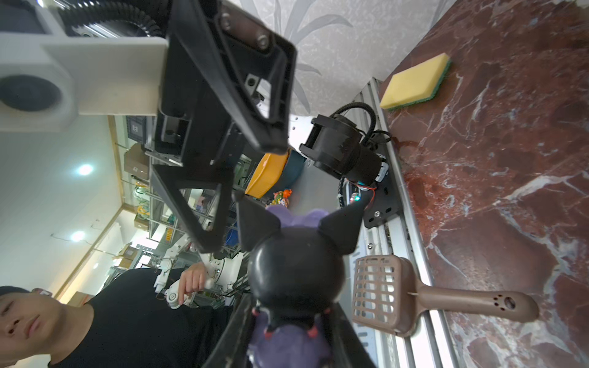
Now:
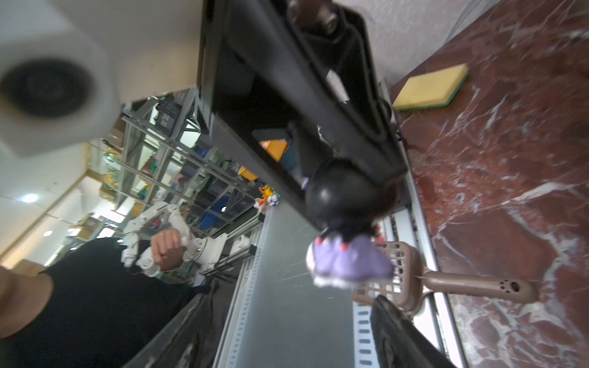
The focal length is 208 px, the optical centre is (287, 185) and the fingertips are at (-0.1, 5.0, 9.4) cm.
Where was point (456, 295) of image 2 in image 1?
[452, 313]
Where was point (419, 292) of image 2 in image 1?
[414, 310]
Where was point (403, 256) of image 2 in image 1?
[394, 271]
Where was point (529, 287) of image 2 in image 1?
[526, 303]
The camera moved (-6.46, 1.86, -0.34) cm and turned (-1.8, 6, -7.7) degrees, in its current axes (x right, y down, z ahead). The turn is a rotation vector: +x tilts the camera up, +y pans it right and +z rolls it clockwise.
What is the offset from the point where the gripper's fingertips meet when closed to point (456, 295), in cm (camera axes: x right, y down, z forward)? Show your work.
Same point in image 1: (452, 313)
Lens distortion: small
With the camera's turn undone = (452, 313) rotated by (1.8, -6, 7.7) degrees = (400, 314)
Shift in x = 400 − 456 = -56 px
Pixels from centre = 400 − 287 = 113 px
Depth = (focal length × move right − pixels from centre × move ahead) / shift = (208 × (-6.46) − 113 × (-0.34)) / (-56) = (-1343.68 − (-38.42)) / (-56) = -1305.26 / (-56) = 23.3 cm
Right of the camera ≈ 19.2 cm
Down from the camera ≈ 11.6 cm
Offset = (right, down, depth) − fingertips = (19.2, 11.6, 23.3) − (-0.1, 5.0, 9.4) = (19.3, 6.6, 13.9) cm
Between the fingers? no
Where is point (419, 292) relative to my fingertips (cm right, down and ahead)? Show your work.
Same point in image 1: (414, 310)
Lens distortion: small
With the camera's turn undone = (414, 310) rotated by (1.8, -6, 7.7) degrees = (368, 309)
Shift in x = 368 − 419 = -51 px
Pixels from centre = 368 − 287 = 81 px
Depth = (focal length × move right − pixels from centre × move ahead) / shift = (208 × (-6.46) − 81 × (-0.34)) / (-51) = (-1343.68 − (-27.54)) / (-51) = -1316.14 / (-51) = 25.8 cm
Right of the camera ≈ 16.6 cm
Down from the camera ≈ 12.4 cm
Offset = (right, down, depth) − fingertips = (16.6, 12.4, 25.8) − (-0.1, 5.0, 9.4) = (16.7, 7.4, 16.4) cm
Between the fingers? no
